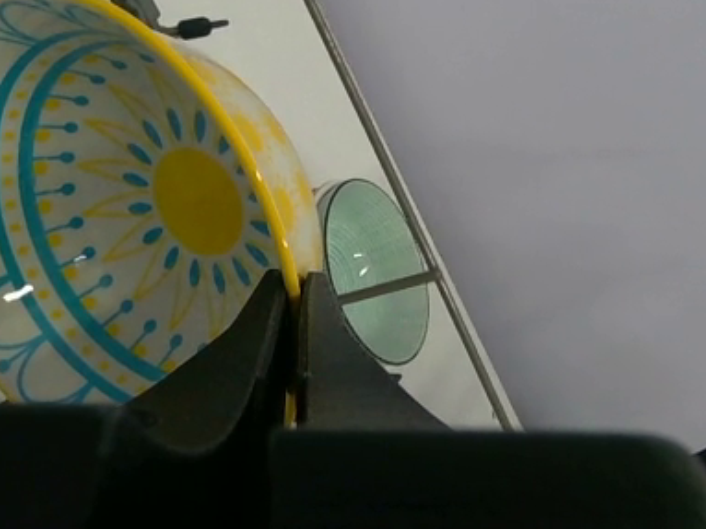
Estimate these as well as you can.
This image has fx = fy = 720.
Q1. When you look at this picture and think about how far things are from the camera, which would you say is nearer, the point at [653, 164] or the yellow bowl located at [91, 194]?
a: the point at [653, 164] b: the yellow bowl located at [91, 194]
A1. b

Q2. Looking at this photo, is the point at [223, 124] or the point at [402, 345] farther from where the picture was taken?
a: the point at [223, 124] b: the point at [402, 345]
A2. b

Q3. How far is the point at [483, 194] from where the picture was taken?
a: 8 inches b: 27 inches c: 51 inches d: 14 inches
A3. b

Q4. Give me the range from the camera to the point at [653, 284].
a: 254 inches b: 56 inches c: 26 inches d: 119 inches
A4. c

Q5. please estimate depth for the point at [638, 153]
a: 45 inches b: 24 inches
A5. b

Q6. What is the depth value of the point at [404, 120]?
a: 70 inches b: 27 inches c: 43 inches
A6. b

